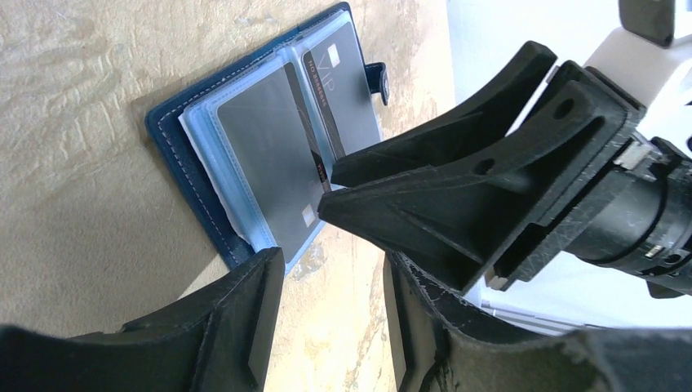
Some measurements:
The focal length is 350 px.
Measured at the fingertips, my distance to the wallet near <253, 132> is 6.2 cm.
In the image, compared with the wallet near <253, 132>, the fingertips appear lower.
